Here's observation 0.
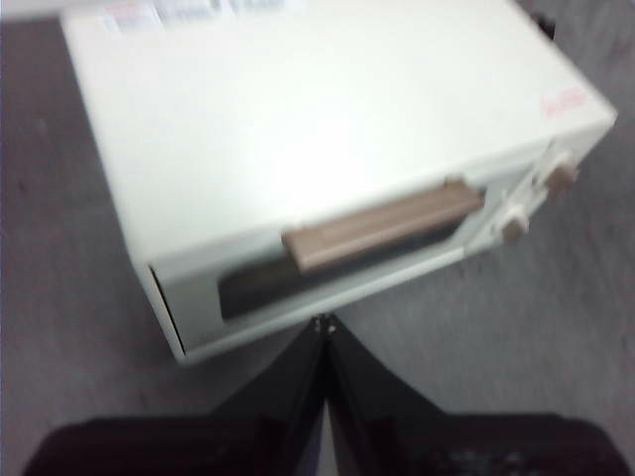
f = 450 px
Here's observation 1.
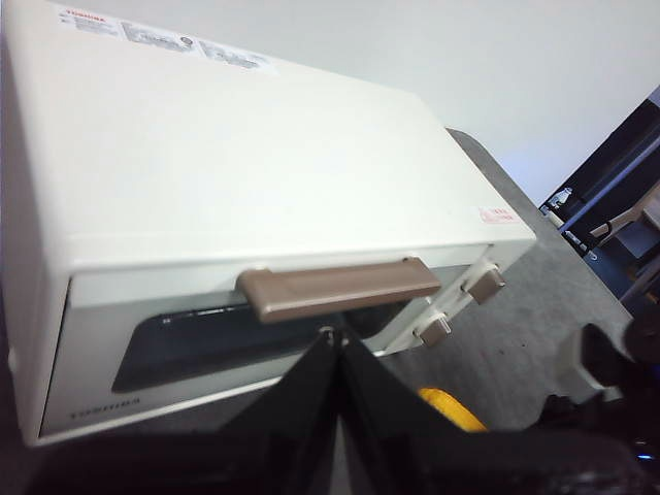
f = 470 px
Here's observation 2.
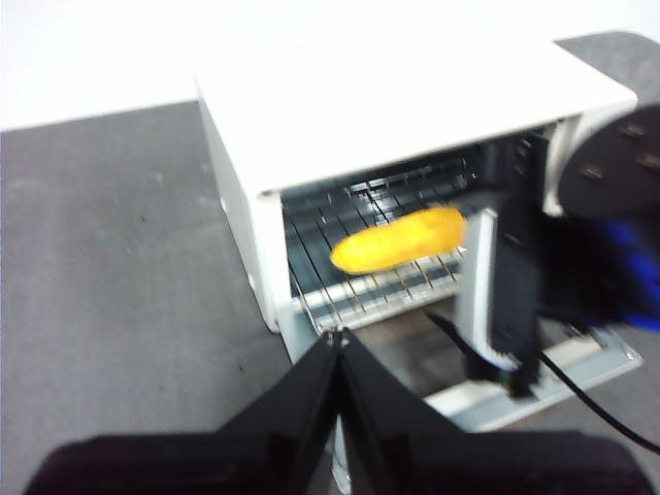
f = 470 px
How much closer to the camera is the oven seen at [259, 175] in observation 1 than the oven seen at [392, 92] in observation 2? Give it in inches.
5.1 inches
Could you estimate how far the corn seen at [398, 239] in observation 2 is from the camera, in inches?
16.6 inches
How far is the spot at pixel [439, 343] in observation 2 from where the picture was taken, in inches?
18.7 inches
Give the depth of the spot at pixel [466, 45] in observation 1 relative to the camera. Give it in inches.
35.0 inches
